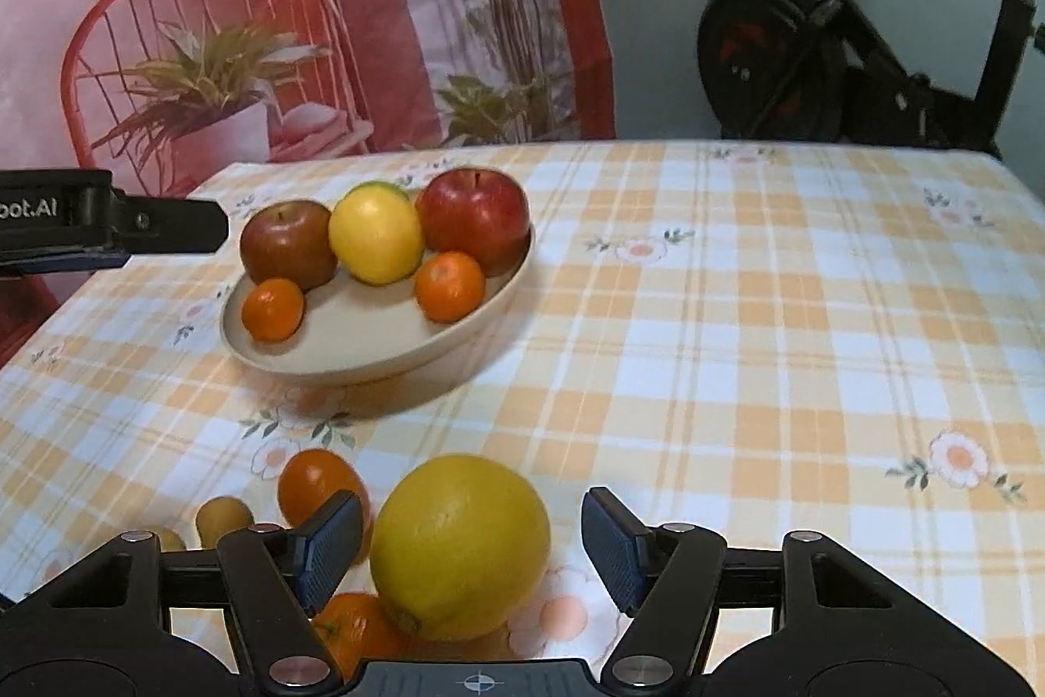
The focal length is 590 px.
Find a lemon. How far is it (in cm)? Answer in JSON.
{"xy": [461, 531], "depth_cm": 15.0}
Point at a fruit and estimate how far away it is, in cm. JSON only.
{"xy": [284, 241], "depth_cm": 33.7}
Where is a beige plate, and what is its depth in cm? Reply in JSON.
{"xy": [362, 334], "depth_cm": 32.6}
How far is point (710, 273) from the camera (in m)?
0.305
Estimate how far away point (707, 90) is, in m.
1.321
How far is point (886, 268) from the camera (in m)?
0.272
